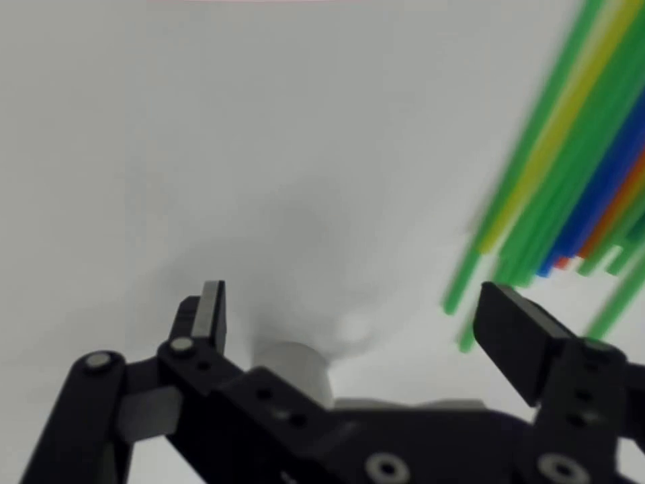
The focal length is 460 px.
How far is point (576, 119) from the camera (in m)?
0.271
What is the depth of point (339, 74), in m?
0.274
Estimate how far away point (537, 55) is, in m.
0.259
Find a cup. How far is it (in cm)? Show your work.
Pixel: (295, 368)
Edges: (262, 345), (330, 384)
Apparent size = √((330 − 262)² + (384 − 345)²) = 78 px
Physical size ≈ 6.2 cm
Depth = focal length × physical size ÷ apparent size = 460 × 6.2 ÷ 78 = 36.6 cm
